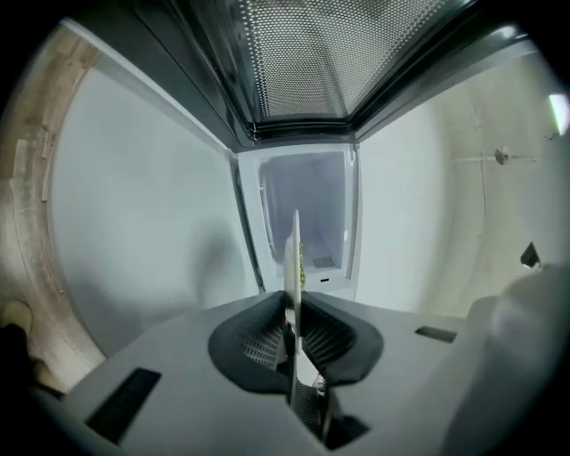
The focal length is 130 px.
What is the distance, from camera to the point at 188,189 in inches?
4.56

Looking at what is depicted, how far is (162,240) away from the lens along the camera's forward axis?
79 millimetres

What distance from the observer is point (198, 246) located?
0.127 metres

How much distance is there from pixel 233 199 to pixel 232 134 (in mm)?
126

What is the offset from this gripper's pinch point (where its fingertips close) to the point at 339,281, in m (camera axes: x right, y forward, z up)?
(0.135, 0.229, -0.093)

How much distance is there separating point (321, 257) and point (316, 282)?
0.078 m

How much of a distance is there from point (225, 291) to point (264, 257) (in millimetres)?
142

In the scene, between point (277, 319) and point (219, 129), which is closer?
point (277, 319)

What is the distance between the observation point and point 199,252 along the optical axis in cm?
12.8

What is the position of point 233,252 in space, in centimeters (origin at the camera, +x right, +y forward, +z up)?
(-9.3, 22.4, -4.3)

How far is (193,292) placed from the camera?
10.6 cm

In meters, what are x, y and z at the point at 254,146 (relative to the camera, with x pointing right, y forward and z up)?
(-0.053, 0.194, 0.132)

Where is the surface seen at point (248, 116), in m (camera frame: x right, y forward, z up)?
(-0.046, 0.129, 0.133)

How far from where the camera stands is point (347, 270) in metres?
0.334

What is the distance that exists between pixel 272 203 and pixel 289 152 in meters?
0.298

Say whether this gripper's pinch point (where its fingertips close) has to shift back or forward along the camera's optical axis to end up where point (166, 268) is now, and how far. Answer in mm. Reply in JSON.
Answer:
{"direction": "back", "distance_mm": 31}

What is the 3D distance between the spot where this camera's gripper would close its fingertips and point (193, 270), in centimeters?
10.0

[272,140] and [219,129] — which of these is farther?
[272,140]

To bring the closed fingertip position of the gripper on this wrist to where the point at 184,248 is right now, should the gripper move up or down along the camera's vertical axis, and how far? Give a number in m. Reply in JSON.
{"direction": "up", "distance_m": 0.034}

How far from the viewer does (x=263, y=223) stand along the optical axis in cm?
27.9

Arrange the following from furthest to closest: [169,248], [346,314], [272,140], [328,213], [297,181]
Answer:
[297,181] → [328,213] → [272,140] → [169,248] → [346,314]

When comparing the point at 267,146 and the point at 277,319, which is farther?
the point at 267,146

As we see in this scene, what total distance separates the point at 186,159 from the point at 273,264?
292 mm

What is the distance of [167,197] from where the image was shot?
0.087m

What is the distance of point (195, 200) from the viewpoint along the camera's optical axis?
0.128 metres

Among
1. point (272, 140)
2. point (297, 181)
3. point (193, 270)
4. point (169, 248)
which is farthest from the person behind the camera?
point (297, 181)

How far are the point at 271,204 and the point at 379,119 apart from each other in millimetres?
439
